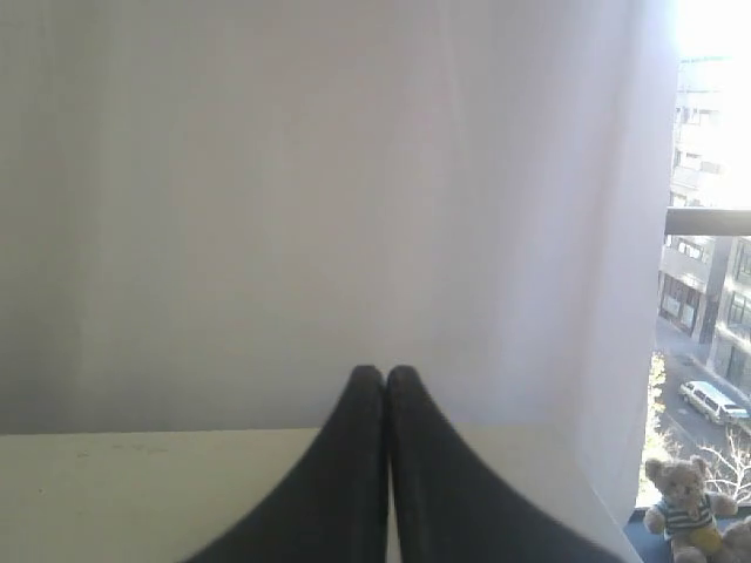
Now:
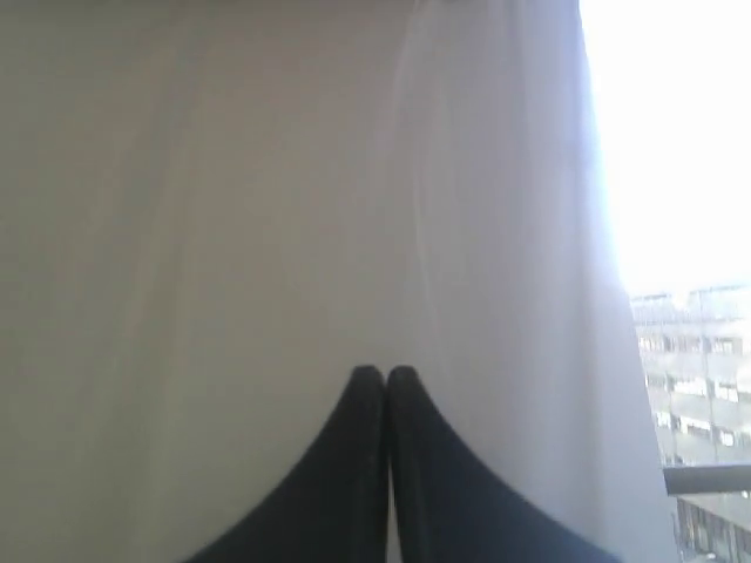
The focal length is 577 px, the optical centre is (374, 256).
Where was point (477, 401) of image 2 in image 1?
[484, 127]
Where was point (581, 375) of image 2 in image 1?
[612, 101]
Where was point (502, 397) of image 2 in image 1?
[515, 123]
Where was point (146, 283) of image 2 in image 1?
out of view
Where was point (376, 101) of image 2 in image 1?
out of view
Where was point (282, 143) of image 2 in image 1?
out of view
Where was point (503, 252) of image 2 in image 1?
out of view
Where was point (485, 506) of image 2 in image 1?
on the gripper
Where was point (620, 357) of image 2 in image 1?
[663, 80]
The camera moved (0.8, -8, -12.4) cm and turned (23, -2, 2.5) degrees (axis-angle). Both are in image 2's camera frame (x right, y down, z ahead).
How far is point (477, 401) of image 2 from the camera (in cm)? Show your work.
Match in image 1: (484, 127)
Lens distortion: small
Corrected for the turn = (484, 127) rotated by (-23, 2, -2.5) degrees = (503, 357)
Parallax in y = 357 - 401 = -44 px
Pixels from centre = 357 - 256 = 101 px
Depth = (focal length × move down - pixels from centre × move ahead) / parallax = (577 × (-8) - 101 × (-12.4)) / (-44) = (-4616 - (-1252.4)) / (-44) = -3363.6 / (-44) = 76.4 cm
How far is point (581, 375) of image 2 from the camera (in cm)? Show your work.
Match in image 1: (612, 101)
Lens distortion: small
Corrected for the turn = (612, 101) rotated by (-23, 2, -2.5) degrees = (627, 326)
Parallax in y = 326 - 375 = -49 px
Pixels from centre = 326 - 256 = 70 px
Depth = (focal length × move down - pixels from centre × move ahead) / parallax = (577 × (-8) - 70 × (-12.4)) / (-49) = (-4616 - (-868)) / (-49) = -3748 / (-49) = 76.5 cm
